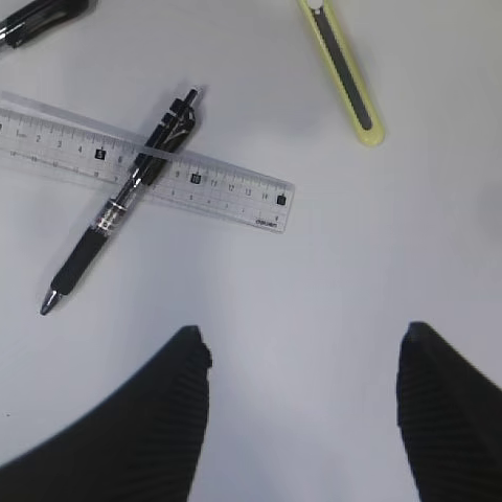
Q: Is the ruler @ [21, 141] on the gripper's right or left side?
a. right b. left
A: b
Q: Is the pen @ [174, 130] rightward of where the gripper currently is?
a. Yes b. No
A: b
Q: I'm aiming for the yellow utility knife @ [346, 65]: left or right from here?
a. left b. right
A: b
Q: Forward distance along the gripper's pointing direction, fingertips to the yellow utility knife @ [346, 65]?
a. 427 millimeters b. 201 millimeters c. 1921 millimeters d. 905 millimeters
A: b
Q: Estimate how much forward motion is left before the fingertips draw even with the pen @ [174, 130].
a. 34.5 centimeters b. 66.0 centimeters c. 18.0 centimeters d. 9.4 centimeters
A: c
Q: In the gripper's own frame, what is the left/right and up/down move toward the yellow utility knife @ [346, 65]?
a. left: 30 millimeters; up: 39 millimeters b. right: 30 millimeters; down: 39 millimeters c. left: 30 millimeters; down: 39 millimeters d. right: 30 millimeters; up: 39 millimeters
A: d
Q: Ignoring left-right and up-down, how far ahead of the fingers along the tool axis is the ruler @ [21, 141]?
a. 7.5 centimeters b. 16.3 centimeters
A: b
